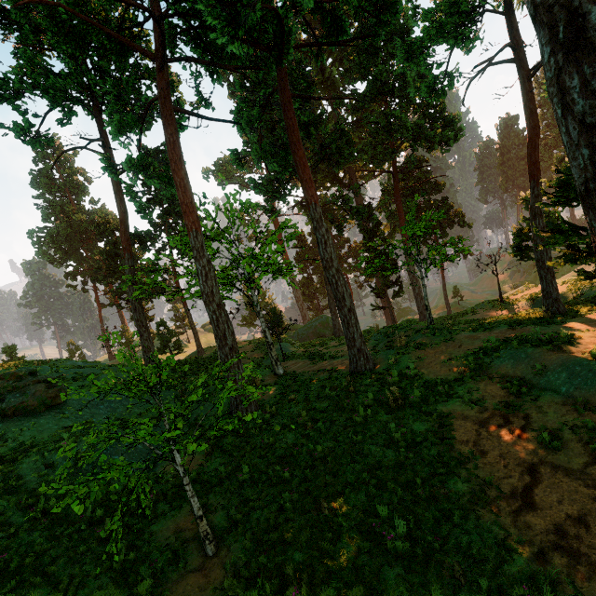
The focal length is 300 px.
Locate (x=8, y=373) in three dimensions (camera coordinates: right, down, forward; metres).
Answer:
(-12.36, 3.24, 12.73)

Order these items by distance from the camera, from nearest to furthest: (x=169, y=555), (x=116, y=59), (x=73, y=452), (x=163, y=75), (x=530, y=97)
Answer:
(x=73, y=452) < (x=169, y=555) < (x=163, y=75) < (x=530, y=97) < (x=116, y=59)

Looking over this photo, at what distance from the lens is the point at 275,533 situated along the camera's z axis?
7152 mm

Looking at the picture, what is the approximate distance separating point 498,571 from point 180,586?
20.6ft

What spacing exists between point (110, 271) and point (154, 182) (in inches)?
1258

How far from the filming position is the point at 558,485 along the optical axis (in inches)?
241

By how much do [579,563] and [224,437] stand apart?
1105 centimetres

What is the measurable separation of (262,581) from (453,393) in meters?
8.26

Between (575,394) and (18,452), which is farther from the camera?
(18,452)

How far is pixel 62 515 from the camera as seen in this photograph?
859 centimetres

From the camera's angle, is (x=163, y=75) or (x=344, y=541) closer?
(x=344, y=541)

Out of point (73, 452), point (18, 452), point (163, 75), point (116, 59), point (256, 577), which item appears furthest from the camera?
point (116, 59)

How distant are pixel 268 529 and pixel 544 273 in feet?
62.5

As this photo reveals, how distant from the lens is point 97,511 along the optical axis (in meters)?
8.45

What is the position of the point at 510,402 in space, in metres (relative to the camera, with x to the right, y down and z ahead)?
(6.59, 3.24, 9.23)

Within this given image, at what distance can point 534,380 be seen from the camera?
981 centimetres

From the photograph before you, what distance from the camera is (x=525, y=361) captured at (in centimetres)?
1050

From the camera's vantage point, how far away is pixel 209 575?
6535 mm

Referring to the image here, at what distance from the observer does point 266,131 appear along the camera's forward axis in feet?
92.2

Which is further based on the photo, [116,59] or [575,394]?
[116,59]

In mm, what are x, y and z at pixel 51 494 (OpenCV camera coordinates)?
(-7917, 6331, 9578)

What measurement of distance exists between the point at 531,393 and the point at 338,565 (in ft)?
25.3

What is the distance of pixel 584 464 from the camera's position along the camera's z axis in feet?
21.0
